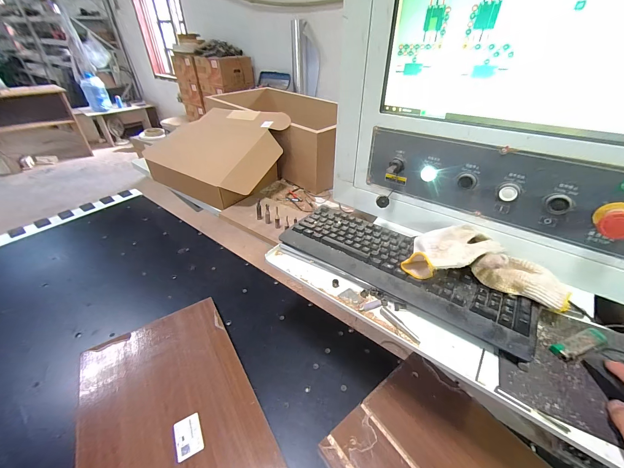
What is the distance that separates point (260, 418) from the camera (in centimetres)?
47.9

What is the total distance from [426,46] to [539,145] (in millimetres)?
232

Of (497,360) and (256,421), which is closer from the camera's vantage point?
(497,360)

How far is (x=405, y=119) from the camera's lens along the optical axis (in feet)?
1.624

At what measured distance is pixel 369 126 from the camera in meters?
0.535

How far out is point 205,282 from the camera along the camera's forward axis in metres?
0.766

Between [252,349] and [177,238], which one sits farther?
[177,238]

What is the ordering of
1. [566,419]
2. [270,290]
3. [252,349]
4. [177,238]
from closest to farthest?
1. [566,419]
2. [252,349]
3. [270,290]
4. [177,238]

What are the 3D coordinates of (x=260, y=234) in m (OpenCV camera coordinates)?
(-0.131, 0.001, 0.678)

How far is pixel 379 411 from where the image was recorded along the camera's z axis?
492 millimetres

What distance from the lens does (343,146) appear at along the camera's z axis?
58.5 centimetres

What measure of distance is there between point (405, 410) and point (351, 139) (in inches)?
21.33

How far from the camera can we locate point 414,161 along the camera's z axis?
20.32 inches

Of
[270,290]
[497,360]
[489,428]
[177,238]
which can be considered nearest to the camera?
[497,360]

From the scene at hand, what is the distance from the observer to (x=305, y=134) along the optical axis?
794mm

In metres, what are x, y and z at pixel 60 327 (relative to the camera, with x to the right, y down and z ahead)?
(-0.742, 0.277, 0.780)

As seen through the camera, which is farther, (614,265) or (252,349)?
(252,349)

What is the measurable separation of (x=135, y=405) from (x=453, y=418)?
593mm

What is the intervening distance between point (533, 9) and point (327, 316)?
2.131 ft

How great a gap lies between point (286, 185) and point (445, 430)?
763 mm

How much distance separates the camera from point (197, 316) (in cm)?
65.5

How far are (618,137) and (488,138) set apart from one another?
0.146m

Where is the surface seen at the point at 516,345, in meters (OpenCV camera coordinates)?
(0.280, 0.152, 0.361)
